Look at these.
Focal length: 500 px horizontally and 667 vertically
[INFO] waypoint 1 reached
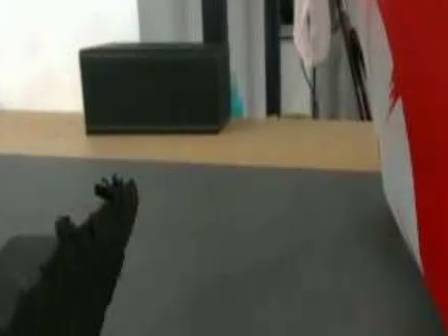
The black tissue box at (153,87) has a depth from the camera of 30 inches.
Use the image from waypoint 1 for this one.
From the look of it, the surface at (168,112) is 30 inches from the camera.
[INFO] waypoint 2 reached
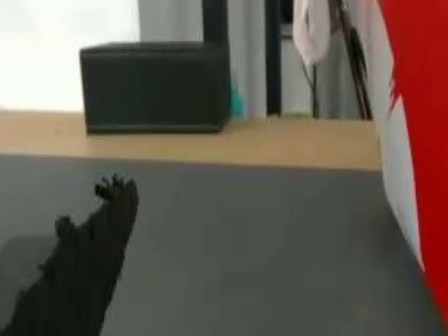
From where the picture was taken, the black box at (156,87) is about 30 inches away.
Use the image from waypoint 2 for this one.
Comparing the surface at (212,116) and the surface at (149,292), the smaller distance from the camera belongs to the surface at (149,292).
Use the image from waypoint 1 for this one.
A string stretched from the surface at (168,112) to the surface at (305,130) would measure 8 inches.
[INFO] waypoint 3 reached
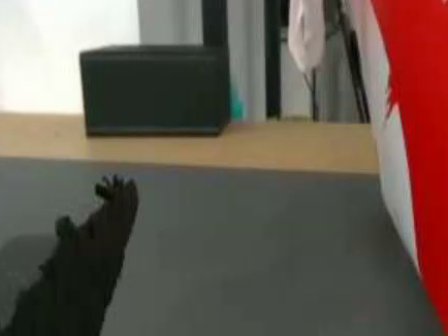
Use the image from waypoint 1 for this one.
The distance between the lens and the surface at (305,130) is 30 inches.
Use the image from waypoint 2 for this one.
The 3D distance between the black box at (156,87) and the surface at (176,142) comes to 3 inches.
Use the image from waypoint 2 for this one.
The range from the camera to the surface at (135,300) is 14 inches.
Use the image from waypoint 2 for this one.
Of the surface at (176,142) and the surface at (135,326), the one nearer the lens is the surface at (135,326).
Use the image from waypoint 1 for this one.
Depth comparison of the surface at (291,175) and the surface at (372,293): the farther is the surface at (291,175).
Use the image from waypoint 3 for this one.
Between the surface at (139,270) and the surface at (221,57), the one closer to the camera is the surface at (139,270).
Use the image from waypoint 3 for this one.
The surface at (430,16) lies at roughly 8 inches from the camera.
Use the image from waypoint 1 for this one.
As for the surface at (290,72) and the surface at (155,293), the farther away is the surface at (290,72).
